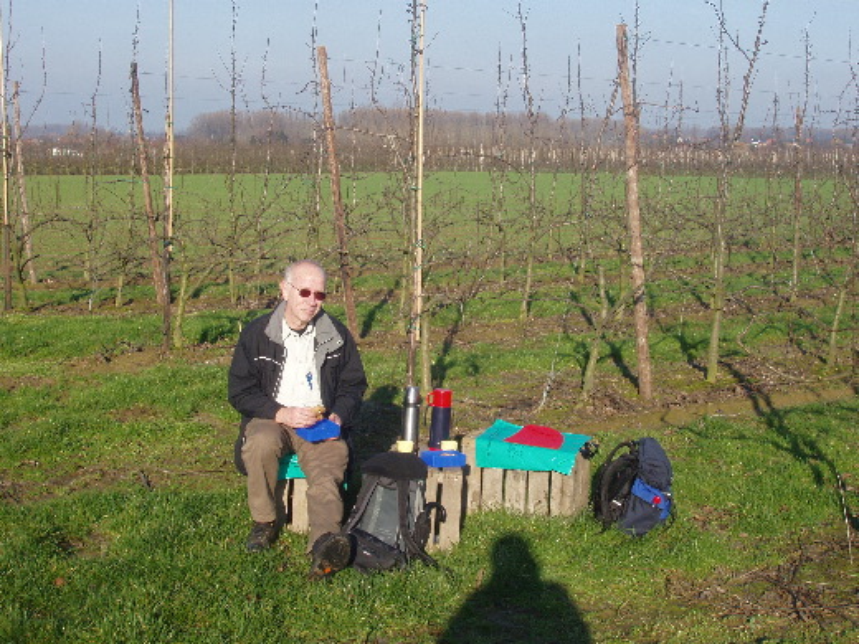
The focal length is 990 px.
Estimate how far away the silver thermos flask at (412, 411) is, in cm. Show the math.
Edges: (413, 385), (410, 441)
Actual span ≈ 35.5 cm
Span in the image = √((413 - 410)² + (441 - 385)²) = 56 px
Distance = focal length · actual span / span in the image = 990 · 35.5 / 56 = 627.6 cm
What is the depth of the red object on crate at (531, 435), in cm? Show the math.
Edges: (506, 437), (561, 446)
Actual span ≈ 34.1 cm
Span in the image = √((561 - 506)² + (446 - 437)²) = 56 px
Distance = focal length · actual span / span in the image = 990 · 34.1 / 56 = 602.8 cm
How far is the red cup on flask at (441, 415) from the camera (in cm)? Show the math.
Edges: (439, 388), (439, 449)
Actual span ≈ 38.4 cm
Span in the image = 449 - 388 = 61 px
Distance = focal length · actual span / span in the image = 990 · 38.4 / 61 = 623.2 cm
